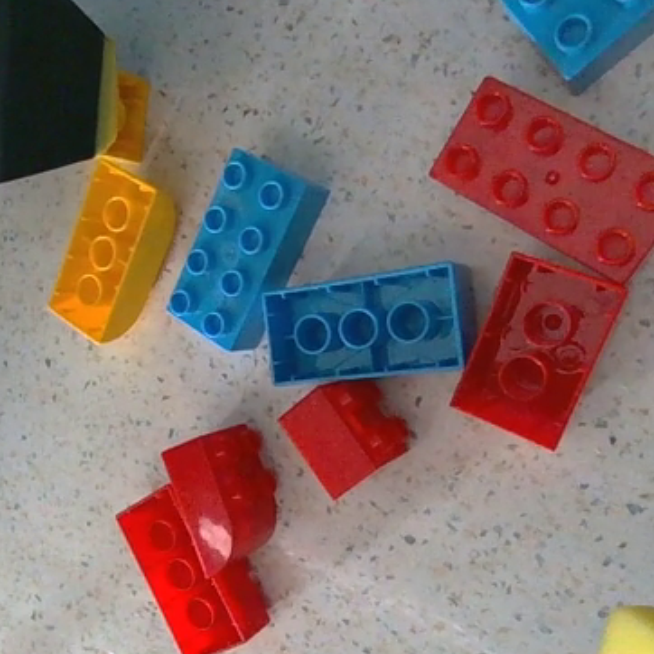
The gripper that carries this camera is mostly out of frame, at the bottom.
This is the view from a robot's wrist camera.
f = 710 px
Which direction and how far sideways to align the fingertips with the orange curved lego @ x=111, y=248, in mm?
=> Left 61 mm
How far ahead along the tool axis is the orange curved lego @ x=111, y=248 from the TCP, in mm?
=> 201 mm
